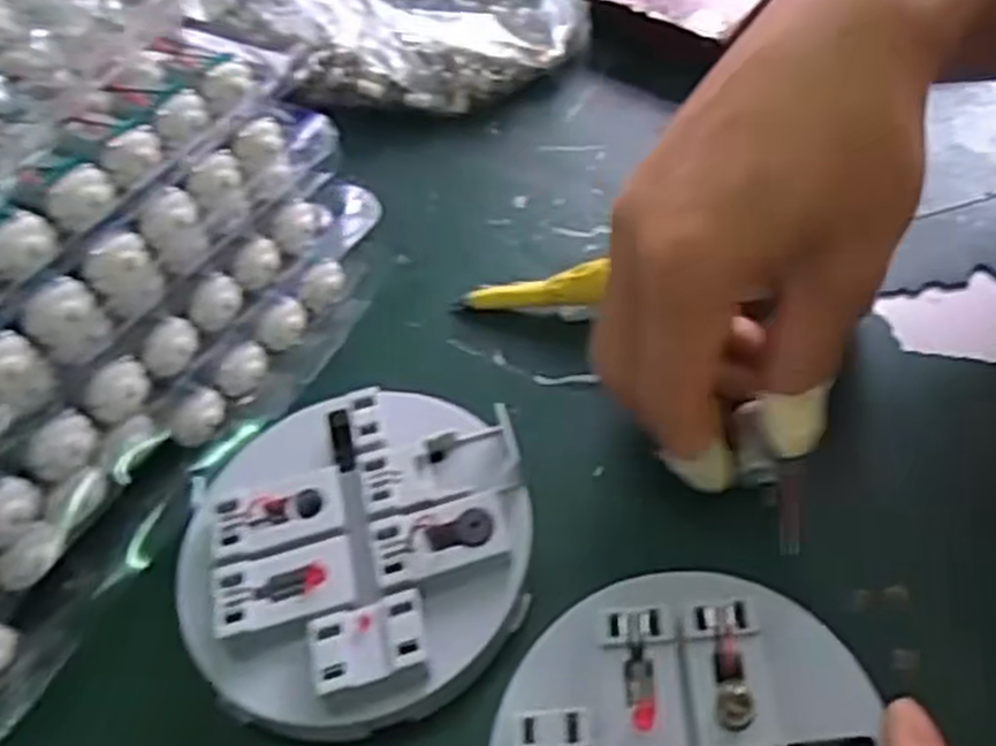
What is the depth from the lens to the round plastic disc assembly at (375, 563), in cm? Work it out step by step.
Edge pixels: (176, 565), (530, 563)
Physical span across the line of sight ≈ 10.8 cm
Apparent span = √((530 − 176)² + (565 − 563)²) = 354 px
Focal length ≈ 910 px
Depth = focal length × physical span ÷ apparent span = 910 × 10.8 ÷ 354 = 27.8 cm
